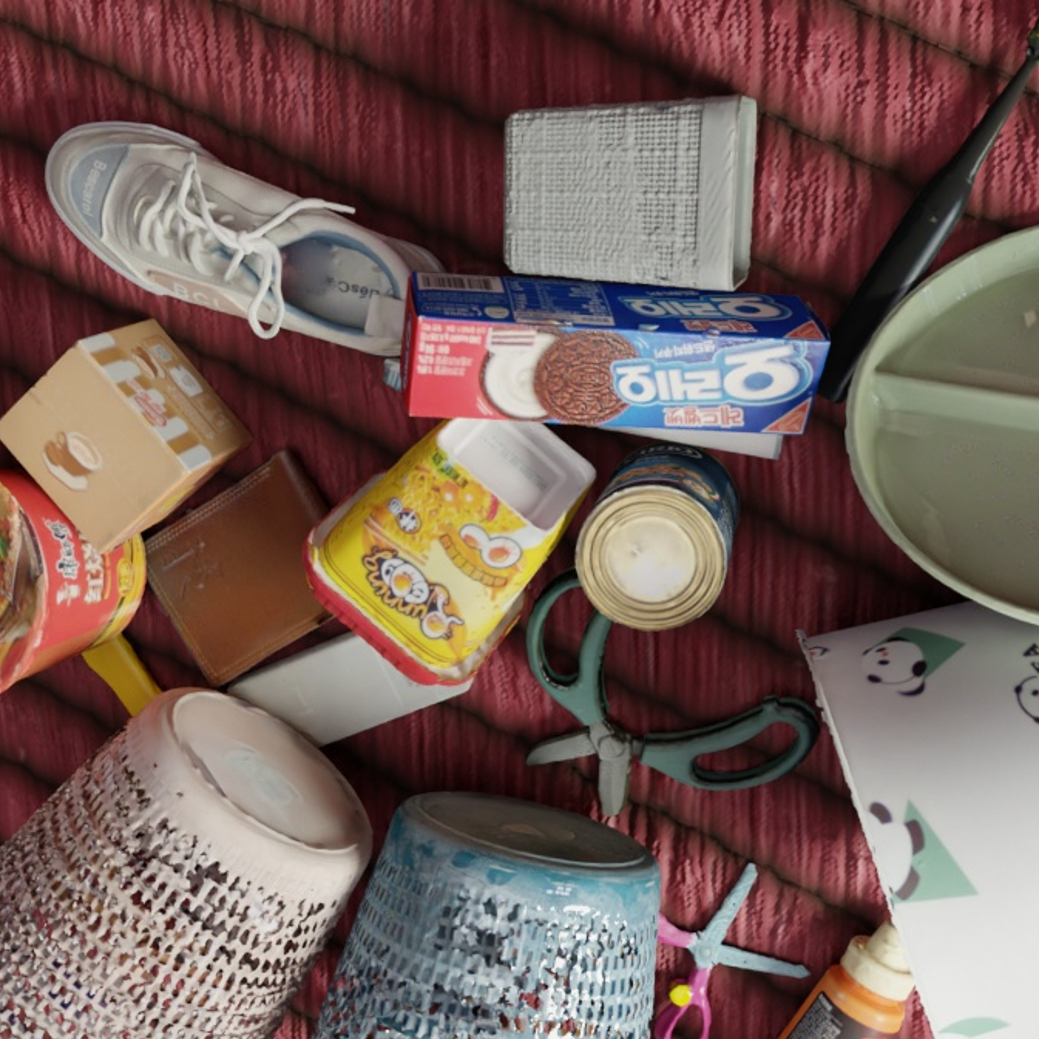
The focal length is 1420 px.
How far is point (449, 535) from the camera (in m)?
0.686
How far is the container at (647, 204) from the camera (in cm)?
70.5
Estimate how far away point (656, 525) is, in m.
0.695
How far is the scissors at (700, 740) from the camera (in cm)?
79.3
